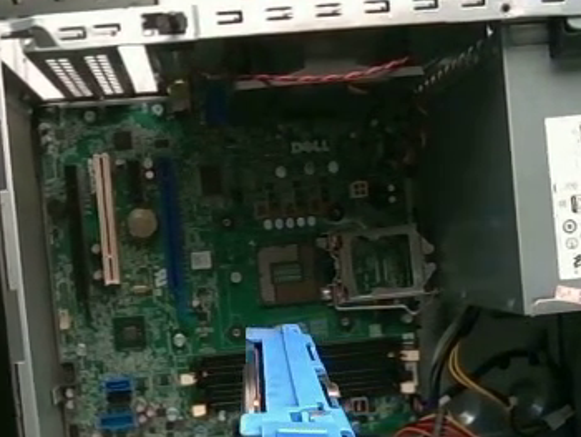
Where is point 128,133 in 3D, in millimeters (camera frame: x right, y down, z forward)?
(-108, -56, 437)

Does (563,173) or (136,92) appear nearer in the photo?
(563,173)

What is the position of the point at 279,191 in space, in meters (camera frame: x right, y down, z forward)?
(-0.008, -0.018, 0.449)

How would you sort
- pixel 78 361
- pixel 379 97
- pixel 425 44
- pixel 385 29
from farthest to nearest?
pixel 379 97, pixel 78 361, pixel 425 44, pixel 385 29

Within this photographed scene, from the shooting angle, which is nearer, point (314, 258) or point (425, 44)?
point (425, 44)

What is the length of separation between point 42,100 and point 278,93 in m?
0.154

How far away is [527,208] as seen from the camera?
323 millimetres

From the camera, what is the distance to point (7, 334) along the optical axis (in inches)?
10.83

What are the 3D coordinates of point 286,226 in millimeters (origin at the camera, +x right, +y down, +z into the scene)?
(-3, 6, 448)

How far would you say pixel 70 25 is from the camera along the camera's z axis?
286 millimetres

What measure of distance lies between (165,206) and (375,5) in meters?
0.201

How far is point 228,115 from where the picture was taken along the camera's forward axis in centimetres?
44.3

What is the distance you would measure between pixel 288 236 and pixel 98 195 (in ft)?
0.421

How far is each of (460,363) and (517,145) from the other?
20.2cm

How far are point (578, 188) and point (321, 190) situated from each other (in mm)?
172

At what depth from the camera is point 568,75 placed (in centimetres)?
32.9

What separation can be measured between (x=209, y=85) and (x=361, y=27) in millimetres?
147

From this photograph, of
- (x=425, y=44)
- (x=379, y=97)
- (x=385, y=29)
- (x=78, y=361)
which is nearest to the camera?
(x=385, y=29)

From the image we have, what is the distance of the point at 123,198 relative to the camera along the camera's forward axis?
43.4cm

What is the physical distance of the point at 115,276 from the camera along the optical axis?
16.55 inches

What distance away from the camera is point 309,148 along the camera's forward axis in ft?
1.486

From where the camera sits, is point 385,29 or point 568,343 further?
point 568,343

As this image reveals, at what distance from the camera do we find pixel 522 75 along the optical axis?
0.326 metres
